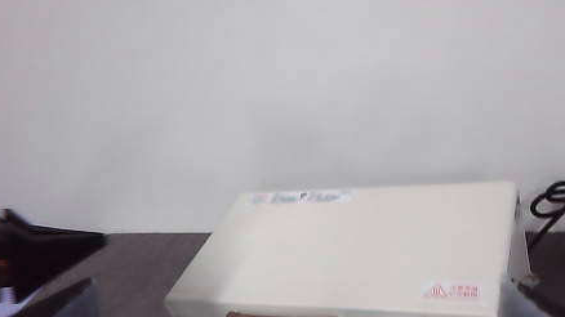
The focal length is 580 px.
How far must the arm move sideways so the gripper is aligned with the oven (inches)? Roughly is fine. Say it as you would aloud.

Two inches right

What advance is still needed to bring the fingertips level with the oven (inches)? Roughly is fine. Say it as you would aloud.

Fourteen inches

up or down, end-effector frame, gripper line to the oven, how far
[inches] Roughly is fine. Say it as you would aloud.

Nine inches down

